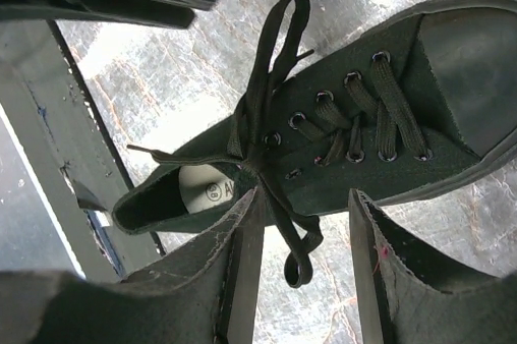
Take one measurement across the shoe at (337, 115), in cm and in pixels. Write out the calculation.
Physical span ≈ 11.7 cm
Edges: (274, 8), (390, 203)
Span in pixels = √((390 - 274)² + (203 - 8)²) = 227 px
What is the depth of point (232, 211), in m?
0.122
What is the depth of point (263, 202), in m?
0.143
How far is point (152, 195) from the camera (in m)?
0.239
